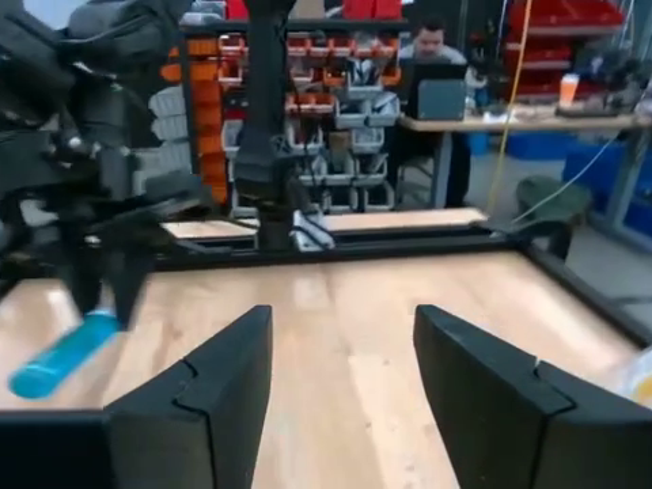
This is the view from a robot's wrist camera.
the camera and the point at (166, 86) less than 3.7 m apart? yes
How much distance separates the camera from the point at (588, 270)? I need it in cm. Roughly 236 cm from the viewpoint.
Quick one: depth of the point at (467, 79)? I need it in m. 2.12 m or so.
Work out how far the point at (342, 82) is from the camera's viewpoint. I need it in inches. 81 in.
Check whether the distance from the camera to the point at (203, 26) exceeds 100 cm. yes
